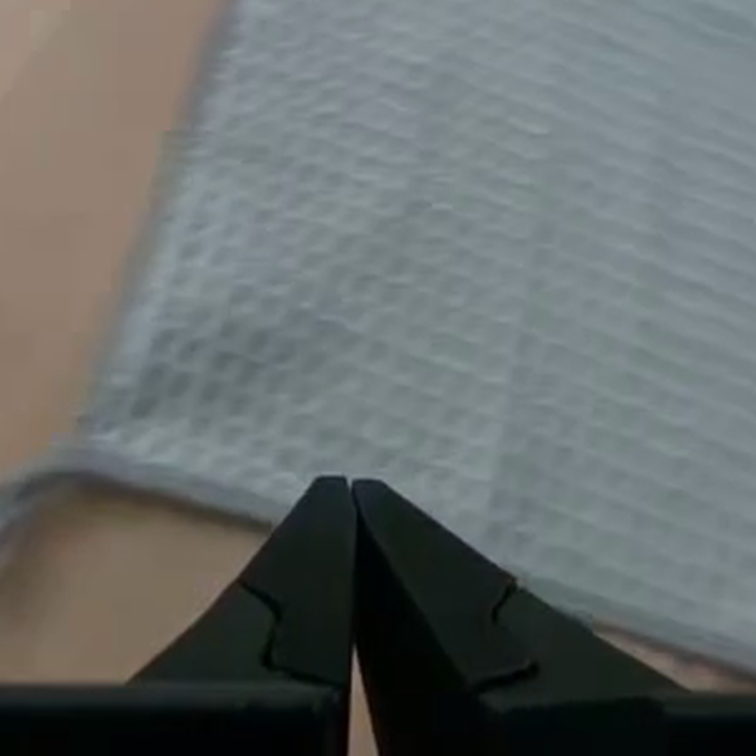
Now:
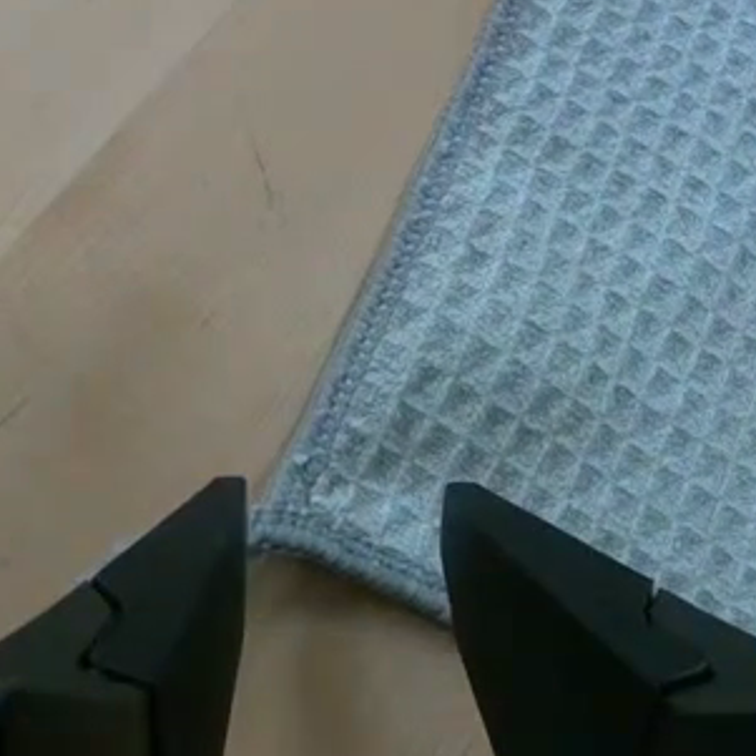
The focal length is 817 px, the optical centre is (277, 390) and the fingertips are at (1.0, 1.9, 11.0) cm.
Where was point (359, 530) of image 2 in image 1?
[131, 454]
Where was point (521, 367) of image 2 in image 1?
[240, 319]
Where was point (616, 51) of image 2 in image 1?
[293, 75]
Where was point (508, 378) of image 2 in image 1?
[231, 329]
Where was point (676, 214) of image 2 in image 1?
[355, 185]
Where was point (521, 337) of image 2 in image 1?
[236, 297]
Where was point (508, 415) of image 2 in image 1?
[234, 356]
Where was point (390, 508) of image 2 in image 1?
[153, 435]
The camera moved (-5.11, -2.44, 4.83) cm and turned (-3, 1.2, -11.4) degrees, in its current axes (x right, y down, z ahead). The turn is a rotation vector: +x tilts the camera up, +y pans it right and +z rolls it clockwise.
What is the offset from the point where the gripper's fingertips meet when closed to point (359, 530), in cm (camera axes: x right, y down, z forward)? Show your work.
Match in image 1: (131, 454)
Lens distortion: small
Without the rotation = (131, 454) rotated by (3, -1.2, 11.4) degrees = (108, 380)
Parallax in x = 108 - 359 = -251 px
Pixels from centre = 108 - 277 = -169 px
Depth = (focal length × move right - pixels from centre × move ahead) / parallax = (817 × (-5.11) - (-169) × 4.83) / (-251) = (-4174.87 - (-816.27)) / (-251) = -3358.6 / (-251) = 13.4 cm
Right of the camera = (x - centre x) × depth / focal length = (359 - 277) × 13.4 / 817 = 1.3 cm
Down from the camera = (y - centre y) × depth / focal length = (530 - 390) × 13.4 / 817 = 2.3 cm
Offset = (right, down, depth) - fingertips = (1.3, 2.3, 13.4) - (1.0, 1.9, 11.0) = (0.3, 0.4, 2.4) cm
Between the fingers? no
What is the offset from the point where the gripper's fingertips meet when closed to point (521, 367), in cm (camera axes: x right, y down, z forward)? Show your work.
Match in image 1: (240, 319)
Lens distortion: small
Without the rotation = (240, 319) rotated by (3, -1.2, 11.4) degrees = (242, 268)
Parallax in x = 242 - 521 = -279 px
Pixels from centre = 242 - 277 = -35 px
Depth = (focal length × move right - pixels from centre × move ahead) / parallax = (817 × (-5.11) - (-35) × 4.83) / (-279) = (-4174.87 - (-169.05)) / (-279) = -4005.82 / (-279) = 14.4 cm
Right of the camera = (x - centre x) × depth / focal length = (521 - 277) × 14.4 / 817 = 4.3 cm
Down from the camera = (y - centre y) × depth / focal length = (367 - 390) × 14.4 / 817 = -0.4 cm
Offset = (right, down, depth) - fingertips = (4.3, -0.4, 14.4) - (1.0, 1.9, 11.0) = (3.3, -2.3, 3.4) cm
Between the fingers? no
